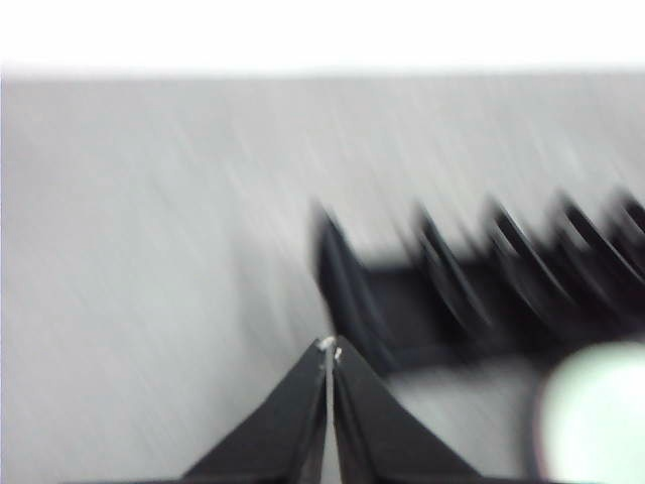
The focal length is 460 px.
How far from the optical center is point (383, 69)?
71.7 cm

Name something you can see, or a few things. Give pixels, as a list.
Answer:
- rack [484, 292]

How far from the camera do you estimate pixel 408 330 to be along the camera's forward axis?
14.94 inches

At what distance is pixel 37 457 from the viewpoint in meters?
0.29

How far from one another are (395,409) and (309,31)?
67.9 cm

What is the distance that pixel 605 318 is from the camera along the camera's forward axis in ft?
1.26

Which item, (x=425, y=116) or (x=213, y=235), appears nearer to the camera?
(x=213, y=235)

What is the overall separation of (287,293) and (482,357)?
6.57 inches

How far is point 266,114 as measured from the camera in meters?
0.61

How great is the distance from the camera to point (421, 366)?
0.34 metres

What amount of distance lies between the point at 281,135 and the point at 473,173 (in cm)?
24.1

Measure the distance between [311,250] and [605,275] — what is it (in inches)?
10.23

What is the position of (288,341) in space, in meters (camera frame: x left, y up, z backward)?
(0.033, -0.079, -0.367)

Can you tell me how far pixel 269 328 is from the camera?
0.37 m

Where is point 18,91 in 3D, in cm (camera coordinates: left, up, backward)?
(39.9, 19.4, -58.7)

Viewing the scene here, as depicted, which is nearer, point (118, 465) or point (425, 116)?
point (118, 465)

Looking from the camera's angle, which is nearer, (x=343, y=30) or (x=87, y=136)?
(x=87, y=136)

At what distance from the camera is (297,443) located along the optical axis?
0.08m
